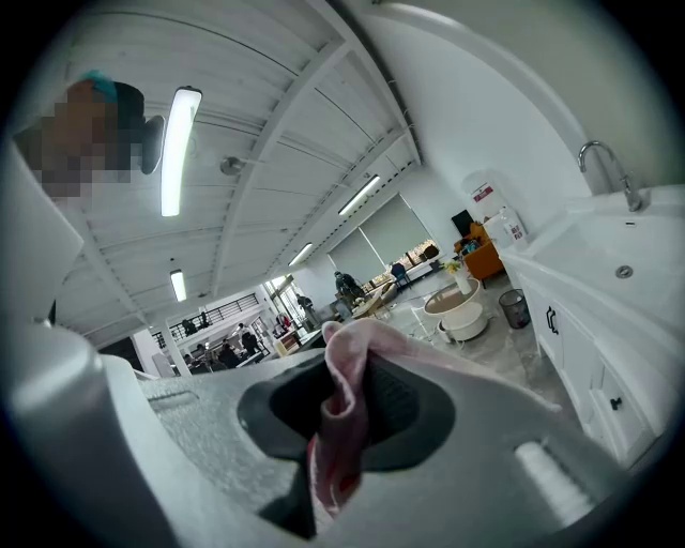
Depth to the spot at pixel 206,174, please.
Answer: 1.34 metres
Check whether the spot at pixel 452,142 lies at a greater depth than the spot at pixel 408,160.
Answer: Nope
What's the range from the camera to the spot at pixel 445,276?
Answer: 3.57 metres
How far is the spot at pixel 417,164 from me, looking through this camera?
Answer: 3.85 metres
